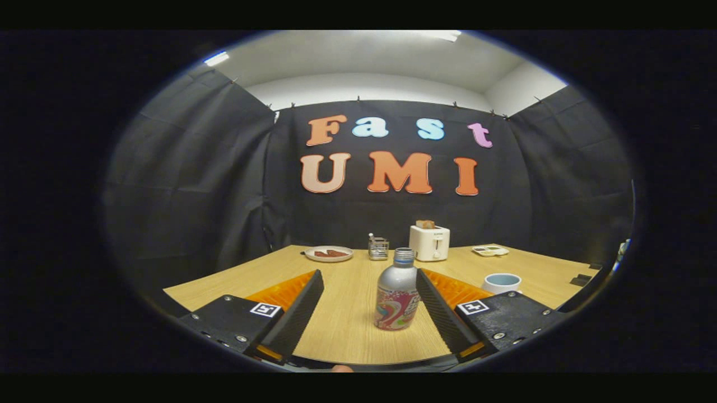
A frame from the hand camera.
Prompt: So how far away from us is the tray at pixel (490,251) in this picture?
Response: ~677mm.

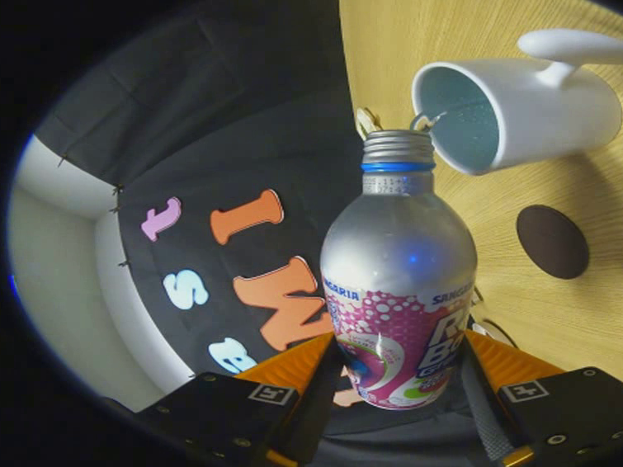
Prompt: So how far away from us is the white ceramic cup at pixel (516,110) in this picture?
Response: ~64mm.

